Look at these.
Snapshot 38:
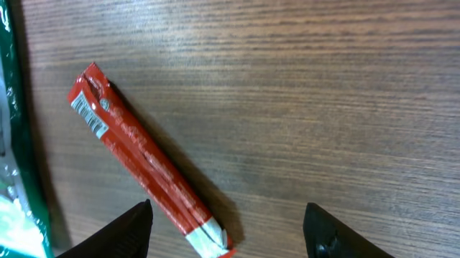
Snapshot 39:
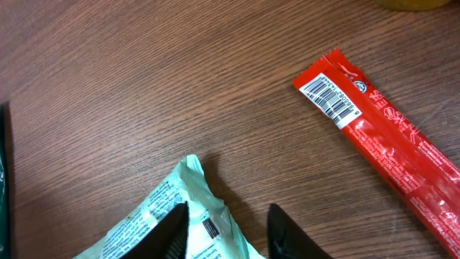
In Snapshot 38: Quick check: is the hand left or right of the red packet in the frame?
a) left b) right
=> b)
